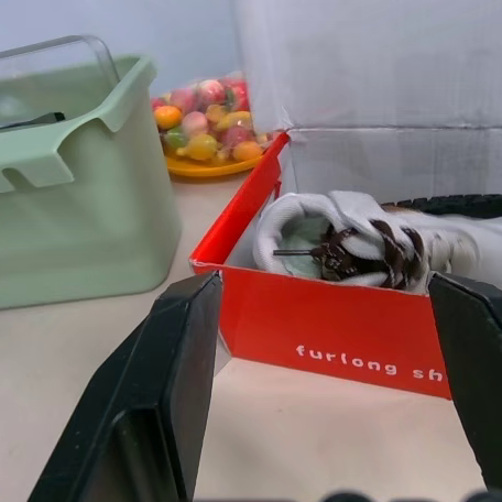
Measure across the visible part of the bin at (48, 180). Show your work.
Physical size ≈ 19.3 cm
Opposite edges: (32, 45), (63, 302)
Apparent size = √((63 - 32)² + (302 - 45)²) = 259 px
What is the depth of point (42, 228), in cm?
27.6
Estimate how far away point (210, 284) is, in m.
0.093
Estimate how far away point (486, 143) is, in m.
0.281
